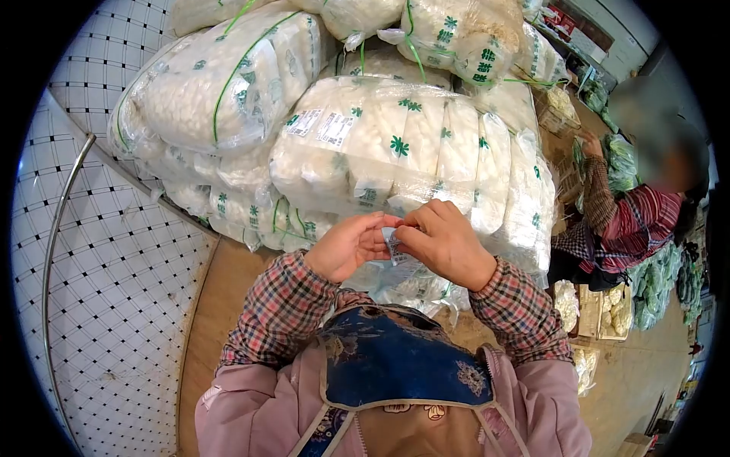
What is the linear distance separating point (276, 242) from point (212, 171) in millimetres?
494

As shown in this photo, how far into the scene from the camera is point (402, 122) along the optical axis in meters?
0.371

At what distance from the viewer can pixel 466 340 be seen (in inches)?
46.51

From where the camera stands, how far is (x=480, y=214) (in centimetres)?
34.4

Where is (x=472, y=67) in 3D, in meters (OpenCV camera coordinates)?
(0.207, -0.347, 0.336)

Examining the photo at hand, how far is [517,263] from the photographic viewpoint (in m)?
0.423

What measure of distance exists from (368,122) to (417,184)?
139 mm

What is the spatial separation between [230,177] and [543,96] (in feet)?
8.805

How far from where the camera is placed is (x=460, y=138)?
0.364 m

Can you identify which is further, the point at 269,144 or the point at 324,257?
the point at 269,144

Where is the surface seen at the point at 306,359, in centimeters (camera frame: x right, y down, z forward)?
(-7.1, 13.5, 24.0)

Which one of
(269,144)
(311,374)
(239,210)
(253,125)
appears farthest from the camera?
(239,210)

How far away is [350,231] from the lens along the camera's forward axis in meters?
0.246

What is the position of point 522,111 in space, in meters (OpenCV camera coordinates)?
(0.416, -0.352, 0.456)

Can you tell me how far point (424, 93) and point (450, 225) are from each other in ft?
0.988

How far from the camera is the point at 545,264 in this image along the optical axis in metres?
0.374

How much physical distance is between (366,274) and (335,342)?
68.6 centimetres

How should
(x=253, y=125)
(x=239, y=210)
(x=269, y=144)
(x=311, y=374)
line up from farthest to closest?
(x=239, y=210) > (x=269, y=144) > (x=253, y=125) > (x=311, y=374)

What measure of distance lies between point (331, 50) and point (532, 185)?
56.2cm

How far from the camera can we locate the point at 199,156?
1.242 feet

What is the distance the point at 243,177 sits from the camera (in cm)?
40.4

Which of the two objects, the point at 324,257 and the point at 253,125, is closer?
the point at 324,257
